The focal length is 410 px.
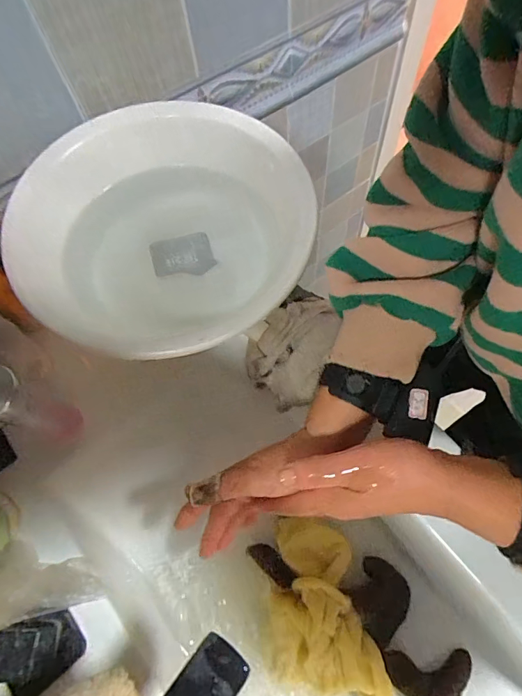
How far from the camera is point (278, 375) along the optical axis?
0.426m

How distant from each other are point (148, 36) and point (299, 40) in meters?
0.243

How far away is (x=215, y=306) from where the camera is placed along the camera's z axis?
449 millimetres

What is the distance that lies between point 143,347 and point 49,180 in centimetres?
22.0

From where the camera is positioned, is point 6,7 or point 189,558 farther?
point 189,558

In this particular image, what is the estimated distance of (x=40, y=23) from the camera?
367 millimetres

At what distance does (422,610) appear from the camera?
1.384 feet

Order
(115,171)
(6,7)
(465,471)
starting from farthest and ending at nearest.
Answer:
(115,171)
(6,7)
(465,471)

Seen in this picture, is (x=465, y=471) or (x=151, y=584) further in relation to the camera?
(x=151, y=584)

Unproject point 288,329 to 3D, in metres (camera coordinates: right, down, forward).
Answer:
(0.030, -0.018, 0.423)

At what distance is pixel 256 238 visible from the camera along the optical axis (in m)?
0.460

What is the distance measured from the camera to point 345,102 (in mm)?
735

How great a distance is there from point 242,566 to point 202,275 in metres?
0.330

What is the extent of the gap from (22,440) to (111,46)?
40.6cm

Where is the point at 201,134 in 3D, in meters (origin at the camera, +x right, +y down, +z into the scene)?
(-0.064, -0.236, 0.461)

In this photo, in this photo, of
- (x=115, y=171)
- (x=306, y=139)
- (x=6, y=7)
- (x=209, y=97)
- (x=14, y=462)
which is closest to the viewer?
(x=6, y=7)

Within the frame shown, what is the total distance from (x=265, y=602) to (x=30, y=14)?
0.599m

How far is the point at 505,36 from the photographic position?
190 mm

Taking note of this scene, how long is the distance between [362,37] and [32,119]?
1.713 feet

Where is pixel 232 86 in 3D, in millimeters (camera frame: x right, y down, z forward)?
(-36, -348, 553)

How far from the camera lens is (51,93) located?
1.393ft

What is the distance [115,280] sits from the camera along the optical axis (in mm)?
430

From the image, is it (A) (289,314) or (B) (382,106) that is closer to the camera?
(A) (289,314)
